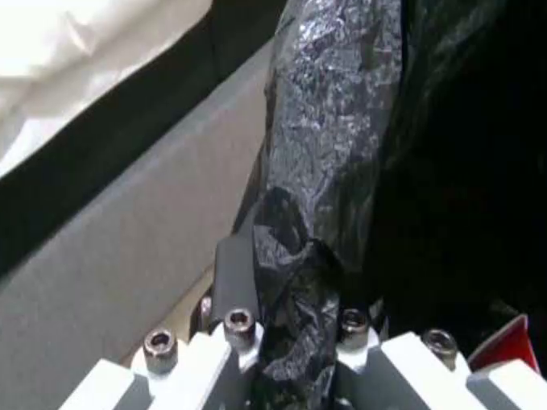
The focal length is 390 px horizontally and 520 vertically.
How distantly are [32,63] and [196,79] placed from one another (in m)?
0.280

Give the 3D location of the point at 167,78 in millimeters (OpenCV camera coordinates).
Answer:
(-141, -125, 517)

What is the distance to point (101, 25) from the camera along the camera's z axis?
36.5 centimetres

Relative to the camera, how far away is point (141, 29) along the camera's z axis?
0.415 m

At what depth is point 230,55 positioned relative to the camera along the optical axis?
63.9 centimetres

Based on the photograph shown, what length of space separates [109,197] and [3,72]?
17.9cm

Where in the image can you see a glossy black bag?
[333,130]

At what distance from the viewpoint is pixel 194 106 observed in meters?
0.572

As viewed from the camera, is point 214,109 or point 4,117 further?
point 214,109

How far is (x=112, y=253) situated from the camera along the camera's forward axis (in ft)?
1.516

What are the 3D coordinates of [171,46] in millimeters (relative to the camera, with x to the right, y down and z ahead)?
(-135, -157, 519)

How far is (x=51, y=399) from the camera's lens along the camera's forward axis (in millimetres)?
432

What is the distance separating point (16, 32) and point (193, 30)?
0.951 ft

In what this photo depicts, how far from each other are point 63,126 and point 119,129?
0.333ft

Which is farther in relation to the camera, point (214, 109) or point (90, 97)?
point (214, 109)

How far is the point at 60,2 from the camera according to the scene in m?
0.326

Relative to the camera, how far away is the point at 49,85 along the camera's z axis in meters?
0.335

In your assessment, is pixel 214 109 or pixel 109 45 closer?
pixel 109 45
